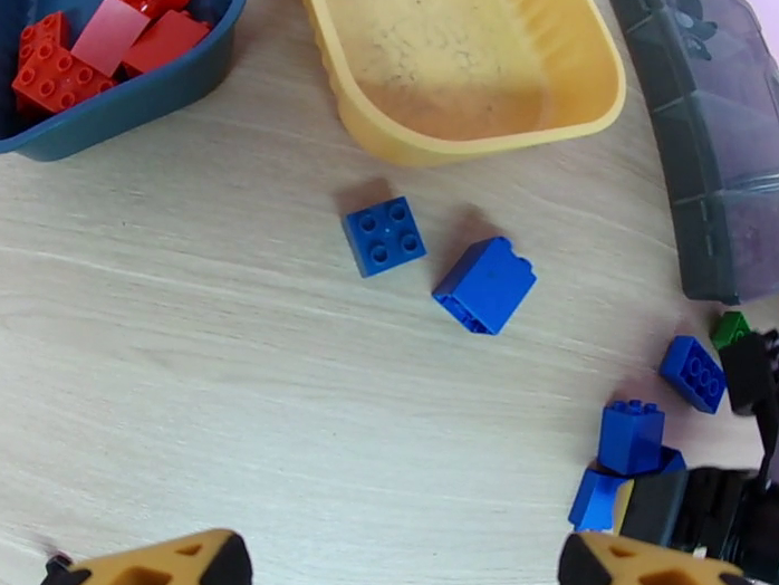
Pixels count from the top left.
If the blue brick at pixel <488, 281> were spun around to face directly toward the green brick at pixel <733, 326>, which side of the picture would it be facing, right or left?
Answer:
right
To list the blue brick at pixel <488, 281> after the green brick at pixel <733, 326> when naming things across the image from one edge to the other, which edge, right or left, do you begin at?
Answer:
right
